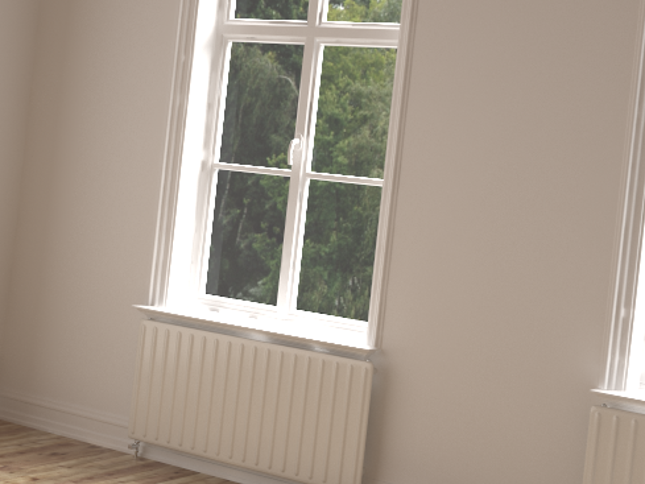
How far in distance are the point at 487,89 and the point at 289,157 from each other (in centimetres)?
103

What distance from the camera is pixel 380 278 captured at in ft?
15.4

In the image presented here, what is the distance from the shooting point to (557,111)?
14.0 feet

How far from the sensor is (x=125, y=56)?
5.47 meters

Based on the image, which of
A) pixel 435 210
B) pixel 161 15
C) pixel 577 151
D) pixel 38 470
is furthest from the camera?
pixel 161 15

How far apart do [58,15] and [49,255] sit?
115cm

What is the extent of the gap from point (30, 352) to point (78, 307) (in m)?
0.38

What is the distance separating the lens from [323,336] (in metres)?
4.86

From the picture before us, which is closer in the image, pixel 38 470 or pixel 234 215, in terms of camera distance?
pixel 38 470

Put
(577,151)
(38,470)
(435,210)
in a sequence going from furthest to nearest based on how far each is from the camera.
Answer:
(38,470), (435,210), (577,151)

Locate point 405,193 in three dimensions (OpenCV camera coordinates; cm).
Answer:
(33, -19, 463)

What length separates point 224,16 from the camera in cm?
538

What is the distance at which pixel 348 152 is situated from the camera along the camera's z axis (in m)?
5.03

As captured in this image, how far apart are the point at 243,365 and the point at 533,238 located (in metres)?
1.39

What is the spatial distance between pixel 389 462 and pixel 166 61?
2057mm

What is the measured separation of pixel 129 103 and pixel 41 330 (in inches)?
46.4

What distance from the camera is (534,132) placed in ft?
14.2

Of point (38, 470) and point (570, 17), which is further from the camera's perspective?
point (38, 470)

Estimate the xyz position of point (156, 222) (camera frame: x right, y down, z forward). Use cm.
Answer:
(-74, -9, 534)

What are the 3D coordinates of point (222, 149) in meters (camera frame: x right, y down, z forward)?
(-0.46, -0.42, 5.42)

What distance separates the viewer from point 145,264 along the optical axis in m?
5.38

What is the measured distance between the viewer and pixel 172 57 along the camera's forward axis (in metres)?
5.31

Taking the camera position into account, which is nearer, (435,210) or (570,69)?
(570,69)
